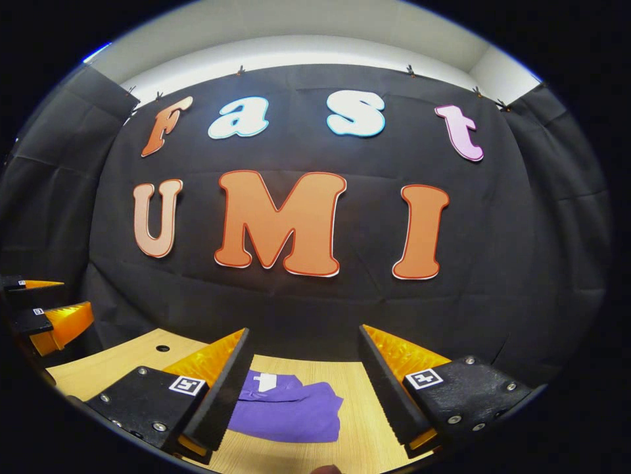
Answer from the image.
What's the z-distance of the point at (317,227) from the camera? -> Maybe 0.545 metres.
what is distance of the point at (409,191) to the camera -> Close to 0.547 metres.
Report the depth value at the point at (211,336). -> Its depth is about 0.622 metres.
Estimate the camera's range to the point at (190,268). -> Roughly 0.574 metres from the viewpoint.
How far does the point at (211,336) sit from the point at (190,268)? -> About 0.306 metres.
